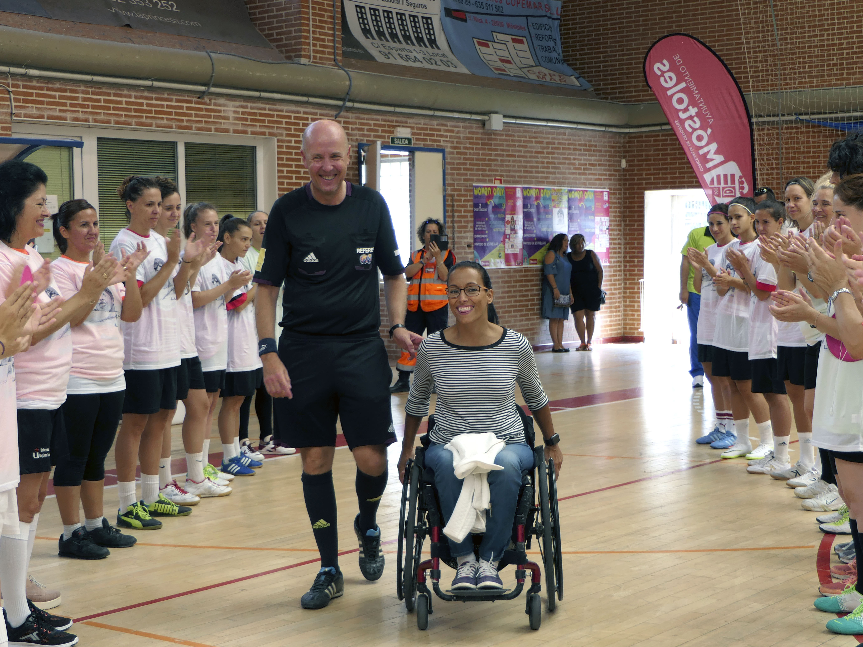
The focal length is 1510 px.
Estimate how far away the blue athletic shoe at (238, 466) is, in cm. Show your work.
Edge pixels: (221, 462), (254, 473)
Actual size parallel to the image plane ≈ 20.8 cm
Size in the image = √((254 - 221)² + (473 - 462)²) = 35 px
Depth = focal length × actual size / size in the image = 1510 × 20.8 / 35 = 897.4 cm
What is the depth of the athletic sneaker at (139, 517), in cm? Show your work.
Edge pixels: (117, 518), (162, 523)
Actual size parallel to the image plane ≈ 22.5 cm
Size in the image = √((162 - 117)² + (523 - 518)²) = 45 px
Depth = focal length × actual size / size in the image = 1510 × 22.5 / 45 = 755.0 cm
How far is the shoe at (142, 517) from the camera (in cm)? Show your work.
Edge pixels: (116, 523), (162, 523)
Actual size parallel to the image plane ≈ 22.6 cm
Size in the image = 162 - 116 = 46 px
Depth = focal length × actual size / size in the image = 1510 × 22.6 / 46 = 741.9 cm
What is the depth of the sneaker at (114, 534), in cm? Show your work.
Edge pixels: (100, 517), (136, 541)
Actual size parallel to the image plane ≈ 20.1 cm
Size in the image = √((136 - 100)² + (541 - 517)²) = 43 px
Depth = focal length × actual size / size in the image = 1510 × 20.1 / 43 = 705.8 cm
